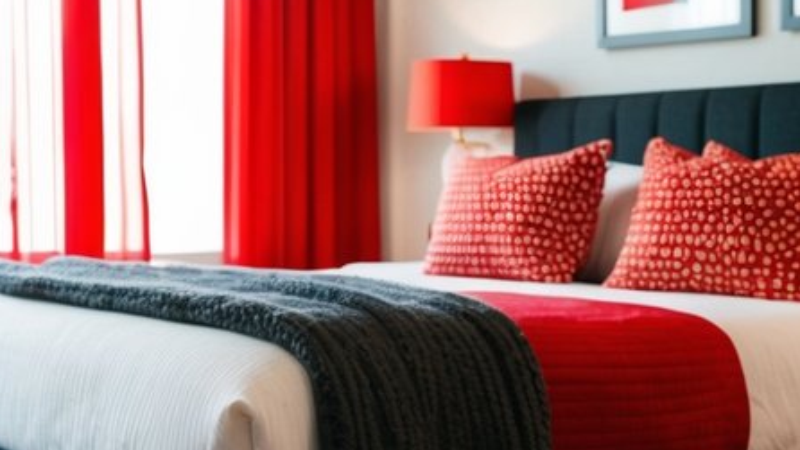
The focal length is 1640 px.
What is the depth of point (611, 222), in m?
4.36
